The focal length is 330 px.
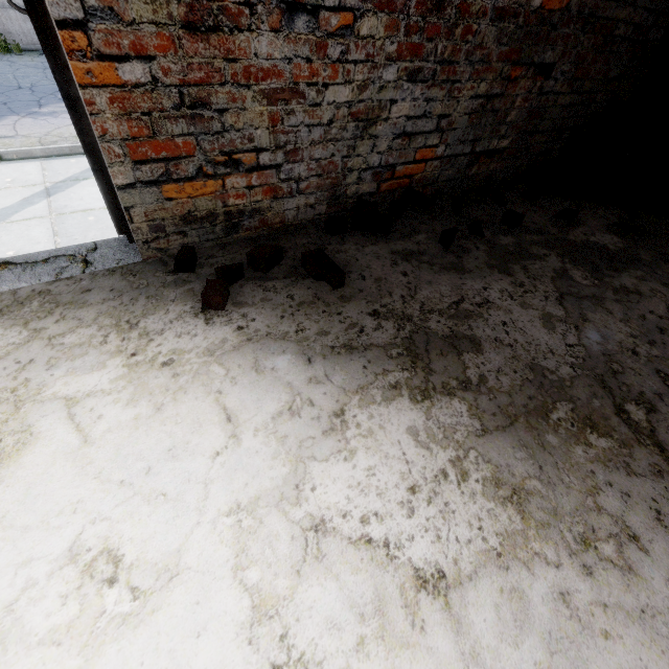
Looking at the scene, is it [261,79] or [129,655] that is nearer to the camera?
[129,655]

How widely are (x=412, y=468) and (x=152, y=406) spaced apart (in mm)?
989

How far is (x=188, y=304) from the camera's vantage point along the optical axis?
5.41 ft

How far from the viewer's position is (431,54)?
6.51 feet

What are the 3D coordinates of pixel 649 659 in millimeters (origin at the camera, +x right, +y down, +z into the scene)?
(846, 872, 898)

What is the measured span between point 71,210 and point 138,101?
394cm

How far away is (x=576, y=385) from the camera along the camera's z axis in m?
1.54

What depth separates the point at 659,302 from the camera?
207 centimetres

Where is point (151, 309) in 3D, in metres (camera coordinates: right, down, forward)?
(-0.88, -0.12, 1.60)

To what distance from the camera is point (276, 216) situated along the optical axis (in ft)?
7.00

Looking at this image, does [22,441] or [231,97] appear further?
[231,97]

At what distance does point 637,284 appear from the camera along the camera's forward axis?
219 centimetres

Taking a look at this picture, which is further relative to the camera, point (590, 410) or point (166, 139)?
point (166, 139)

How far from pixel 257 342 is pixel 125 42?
1.26m

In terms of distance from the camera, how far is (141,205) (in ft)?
5.48

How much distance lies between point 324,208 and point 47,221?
394 cm

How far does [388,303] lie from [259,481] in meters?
1.10

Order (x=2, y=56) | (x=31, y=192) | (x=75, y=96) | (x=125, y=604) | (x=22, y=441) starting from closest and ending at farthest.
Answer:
(x=125, y=604) → (x=22, y=441) → (x=75, y=96) → (x=31, y=192) → (x=2, y=56)

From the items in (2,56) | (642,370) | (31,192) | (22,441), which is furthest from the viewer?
(2,56)

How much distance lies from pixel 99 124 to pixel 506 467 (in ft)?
6.93

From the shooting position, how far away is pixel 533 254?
233cm

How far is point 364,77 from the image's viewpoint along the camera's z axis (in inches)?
73.1

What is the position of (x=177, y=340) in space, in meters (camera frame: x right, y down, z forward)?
(-0.70, 0.03, 1.49)
